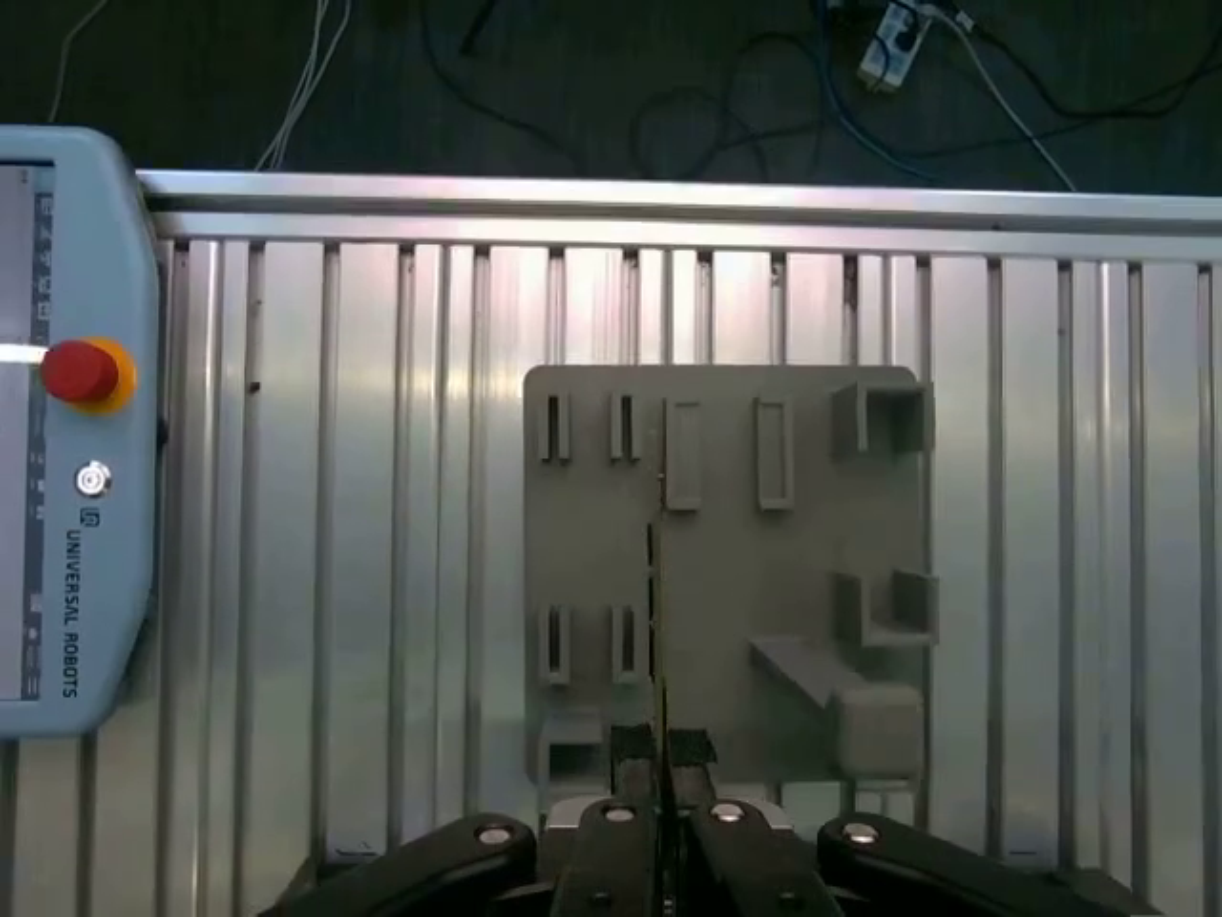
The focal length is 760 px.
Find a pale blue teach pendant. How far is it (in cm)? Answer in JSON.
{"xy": [67, 478], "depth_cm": 35.8}
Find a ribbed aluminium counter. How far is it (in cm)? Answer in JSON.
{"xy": [380, 574], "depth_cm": 39.4}
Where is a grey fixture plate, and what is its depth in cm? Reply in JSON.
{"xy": [726, 574], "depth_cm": 39.2}
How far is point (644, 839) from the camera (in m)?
0.105
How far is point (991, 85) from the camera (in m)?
1.277
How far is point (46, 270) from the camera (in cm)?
36.3
